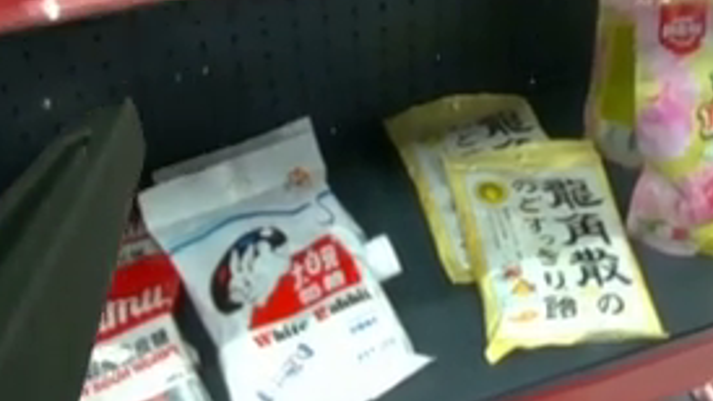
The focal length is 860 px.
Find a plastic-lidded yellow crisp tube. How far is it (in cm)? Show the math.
Pixel: (560, 282)
Edges: (471, 265), (622, 234)
Apparent size = sqrt((622 - 471)**2 + (265 - 234)**2) = 154 px
Real size ~ 12.3 cm
Distance = focal length * real size / apparent size = 860 * 12.3 / 154 = 68.7 cm
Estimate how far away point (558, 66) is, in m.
0.804
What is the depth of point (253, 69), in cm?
69.0
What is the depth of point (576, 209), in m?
0.679
